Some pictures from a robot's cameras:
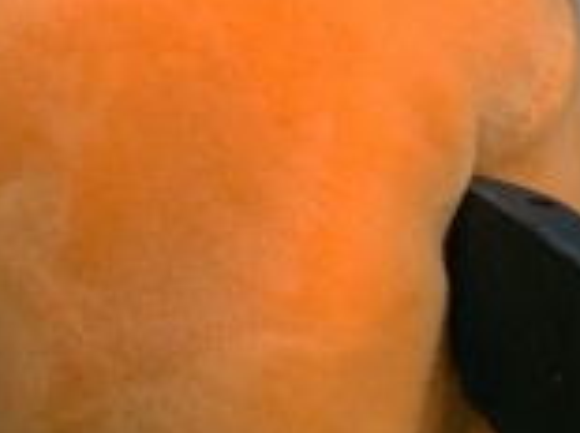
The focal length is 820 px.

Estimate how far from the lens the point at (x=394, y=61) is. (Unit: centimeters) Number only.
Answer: 8.4
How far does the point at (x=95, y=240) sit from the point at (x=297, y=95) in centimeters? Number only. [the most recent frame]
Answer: 2.4
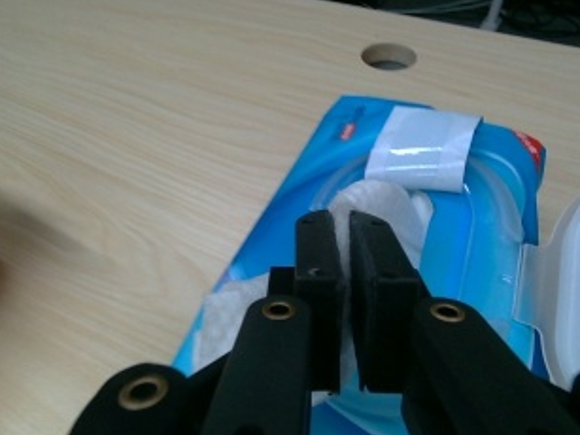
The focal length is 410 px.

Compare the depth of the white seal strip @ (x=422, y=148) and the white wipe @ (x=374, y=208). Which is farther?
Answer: white seal strip
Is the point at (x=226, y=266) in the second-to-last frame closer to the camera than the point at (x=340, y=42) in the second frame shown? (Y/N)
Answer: Y
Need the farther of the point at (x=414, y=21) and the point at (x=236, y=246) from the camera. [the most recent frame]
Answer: point at (x=414, y=21)
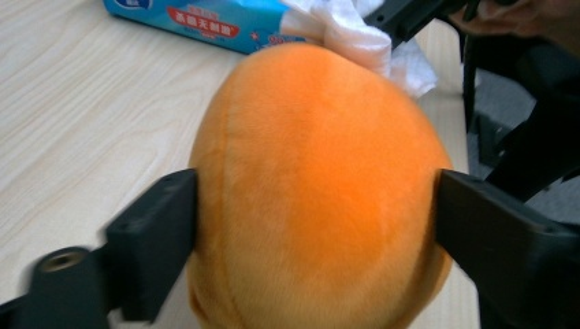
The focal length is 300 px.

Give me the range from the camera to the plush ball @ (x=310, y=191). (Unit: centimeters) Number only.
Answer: 8.6
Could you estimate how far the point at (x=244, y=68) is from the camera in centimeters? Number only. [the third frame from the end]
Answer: 8.0
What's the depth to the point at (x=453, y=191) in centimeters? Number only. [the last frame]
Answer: 8.6
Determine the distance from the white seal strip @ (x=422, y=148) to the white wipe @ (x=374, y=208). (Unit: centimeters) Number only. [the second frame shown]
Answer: 6.1
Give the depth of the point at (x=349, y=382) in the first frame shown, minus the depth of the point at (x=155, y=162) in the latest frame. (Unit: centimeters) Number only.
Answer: -11.8
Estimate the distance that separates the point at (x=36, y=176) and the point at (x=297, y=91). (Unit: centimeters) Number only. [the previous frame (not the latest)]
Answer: 20.5
